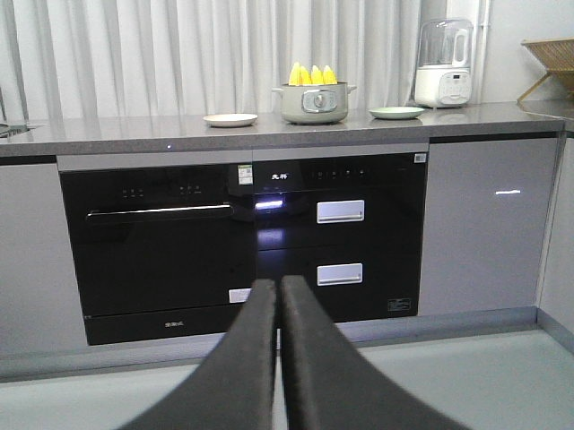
Of the two, the spot at (425, 296) and the spot at (110, 170), the farther is the spot at (425, 296).
Of the two, the pale plate at pixel (230, 120) and the spot at (378, 85), the farther is the spot at (378, 85).
Of the two, the spot at (163, 40) and the spot at (135, 311), the farther is the spot at (163, 40).
Of the two, the spot at (451, 203) and the spot at (302, 296), the farther is the spot at (451, 203).
From the pale plate at pixel (230, 120) to the spot at (163, 40) it is 0.6 m.
Measured in 3D, the distance from the spot at (110, 170) to the spot at (378, 85) is 1.3 m.
A string stretched from the spot at (451, 203) to the spot at (425, 296) would measure 0.4 m.
